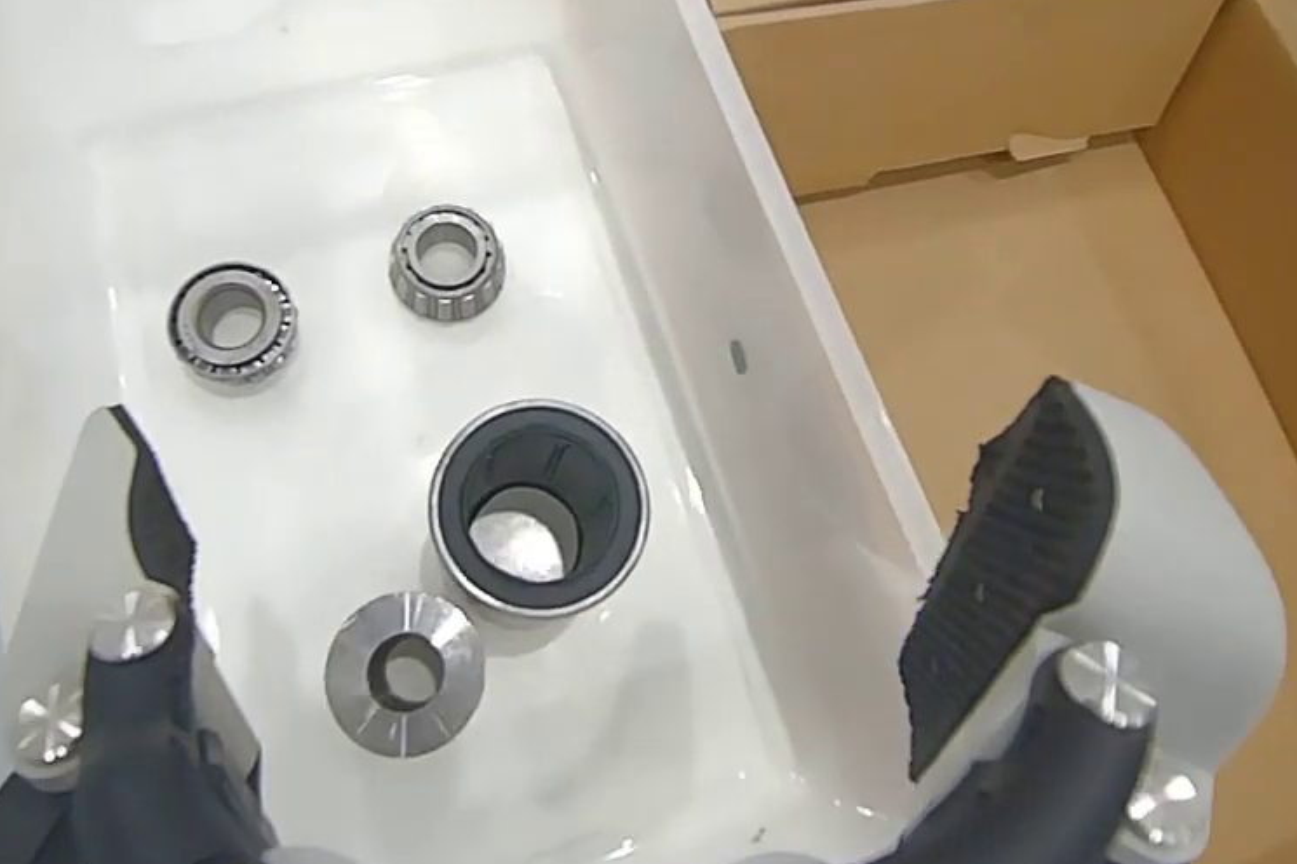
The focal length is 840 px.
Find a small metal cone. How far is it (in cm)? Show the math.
Location: (404, 675)
Opposite edges: (345, 734), (463, 615)
Apparent size = √((463 - 345)² + (734 - 615)²) = 168 px
True size ≈ 3.7 cm
Depth = focal length × true size / apparent size = 840 × 3.7 / 168 = 18.5 cm
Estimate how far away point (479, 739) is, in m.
0.237
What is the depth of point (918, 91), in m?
0.274
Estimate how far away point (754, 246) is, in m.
0.202
